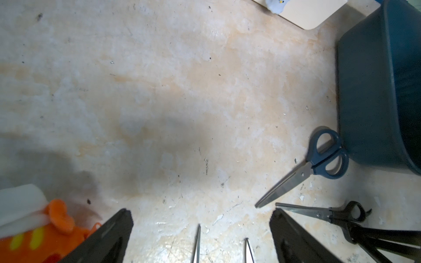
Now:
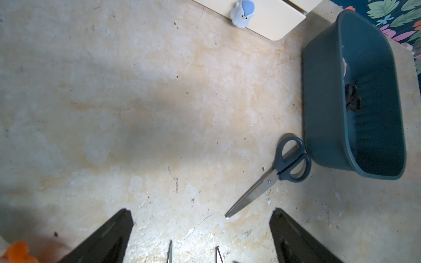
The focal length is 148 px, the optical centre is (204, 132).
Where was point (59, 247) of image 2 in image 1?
[91, 214]
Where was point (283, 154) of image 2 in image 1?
[318, 147]
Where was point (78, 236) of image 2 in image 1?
[109, 207]
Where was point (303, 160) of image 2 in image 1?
[339, 156]
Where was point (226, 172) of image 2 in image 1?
[257, 159]
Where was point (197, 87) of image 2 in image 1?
[230, 70]
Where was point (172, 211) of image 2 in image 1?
[201, 193]
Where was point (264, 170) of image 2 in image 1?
[296, 162]
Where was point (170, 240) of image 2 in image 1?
[198, 224]
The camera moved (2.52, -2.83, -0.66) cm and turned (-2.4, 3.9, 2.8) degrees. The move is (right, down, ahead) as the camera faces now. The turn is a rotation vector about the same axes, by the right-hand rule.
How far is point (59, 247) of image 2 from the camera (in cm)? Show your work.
Same point in image 1: (91, 214)
Lens distortion: small, but non-square pixels can throw off triangulation
Depth by eye ~ 13.0 cm
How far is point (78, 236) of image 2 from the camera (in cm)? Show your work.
Same point in image 1: (109, 207)
Lens distortion: small, but non-square pixels can throw off triangulation
Depth by eye ~ 13.6 cm
